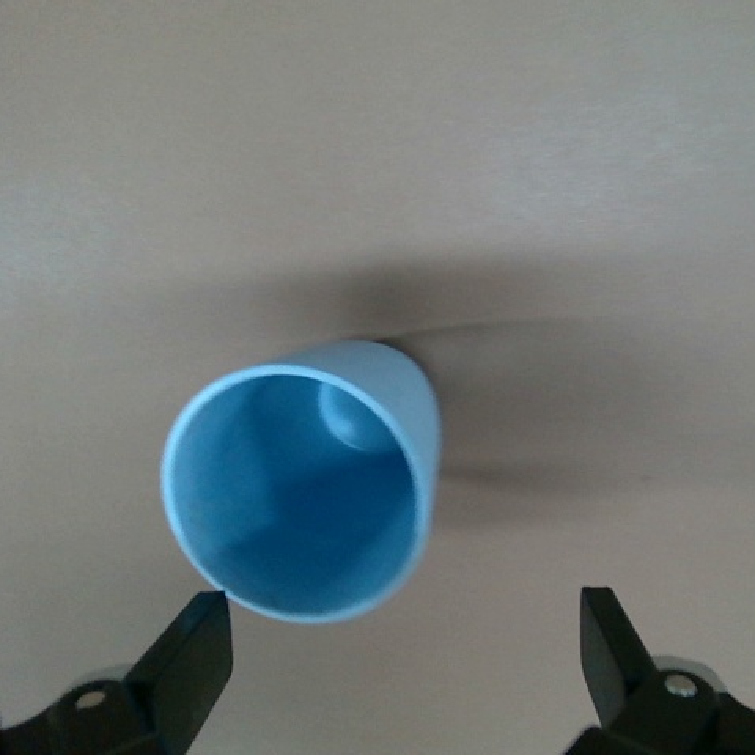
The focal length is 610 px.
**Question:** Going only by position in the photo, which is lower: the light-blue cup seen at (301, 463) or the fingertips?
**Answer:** the fingertips

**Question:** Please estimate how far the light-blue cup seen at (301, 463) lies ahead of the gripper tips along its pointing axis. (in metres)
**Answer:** 0.101 metres

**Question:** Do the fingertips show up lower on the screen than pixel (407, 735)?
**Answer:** no

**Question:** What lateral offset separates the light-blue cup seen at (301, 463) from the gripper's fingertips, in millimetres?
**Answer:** left 51 millimetres

